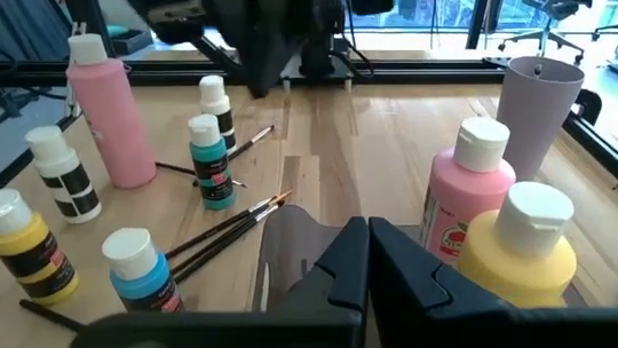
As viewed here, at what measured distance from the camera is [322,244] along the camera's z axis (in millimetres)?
306

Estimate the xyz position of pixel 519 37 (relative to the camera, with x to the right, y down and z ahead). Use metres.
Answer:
(1.936, -1.261, 3.235)

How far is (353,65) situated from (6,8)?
9.332 feet

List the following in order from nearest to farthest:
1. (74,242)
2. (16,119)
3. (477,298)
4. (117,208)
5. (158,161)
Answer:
(477,298) < (74,242) < (117,208) < (158,161) < (16,119)

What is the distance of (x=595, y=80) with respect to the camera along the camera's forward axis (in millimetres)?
2812

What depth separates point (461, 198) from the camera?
0.21m

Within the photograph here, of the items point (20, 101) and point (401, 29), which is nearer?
point (20, 101)

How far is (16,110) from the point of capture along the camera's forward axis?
246.7cm

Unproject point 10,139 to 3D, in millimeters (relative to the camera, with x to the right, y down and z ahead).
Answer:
(-1652, -195, 2175)

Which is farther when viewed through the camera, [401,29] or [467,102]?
[401,29]

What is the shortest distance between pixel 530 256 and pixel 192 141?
11.93 inches

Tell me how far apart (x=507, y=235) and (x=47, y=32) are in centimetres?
348.7

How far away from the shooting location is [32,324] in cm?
30.7

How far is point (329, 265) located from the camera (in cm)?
7.3

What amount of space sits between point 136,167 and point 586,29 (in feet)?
14.03

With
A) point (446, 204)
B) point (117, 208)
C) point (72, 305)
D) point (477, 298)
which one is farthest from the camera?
point (117, 208)

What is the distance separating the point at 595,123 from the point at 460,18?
3127mm

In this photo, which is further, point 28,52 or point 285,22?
point 28,52

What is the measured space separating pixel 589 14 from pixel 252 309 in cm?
426.7

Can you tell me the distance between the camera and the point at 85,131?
54.7 cm

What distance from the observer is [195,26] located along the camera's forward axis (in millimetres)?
291

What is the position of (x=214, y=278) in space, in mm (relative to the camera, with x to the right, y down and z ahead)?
(-82, 92, 336)

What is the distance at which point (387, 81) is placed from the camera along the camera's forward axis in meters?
0.66
